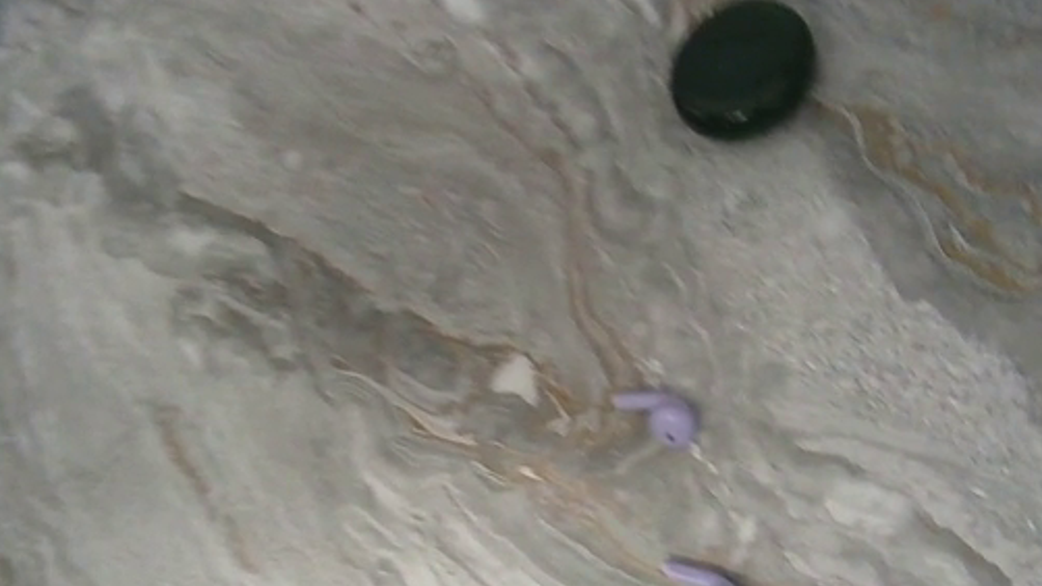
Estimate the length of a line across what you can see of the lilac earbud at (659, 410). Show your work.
Real span ≈ 2.8 cm
Opposite edges: (634, 390), (694, 438)
Span in pixels = √((694 − 634)² + (438 − 390)²) = 77 px
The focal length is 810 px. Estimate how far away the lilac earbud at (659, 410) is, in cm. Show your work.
Distance = focal length × real span ÷ span in pixels = 810 × 2.8 ÷ 77 = 29.5 cm
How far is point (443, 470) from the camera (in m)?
0.337
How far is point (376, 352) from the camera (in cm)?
36.5
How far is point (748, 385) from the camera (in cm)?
27.5
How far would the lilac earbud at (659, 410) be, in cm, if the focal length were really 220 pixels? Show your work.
Distance = focal length × real span ÷ span in pixels = 220 × 2.8 ÷ 77 = 8.0 cm
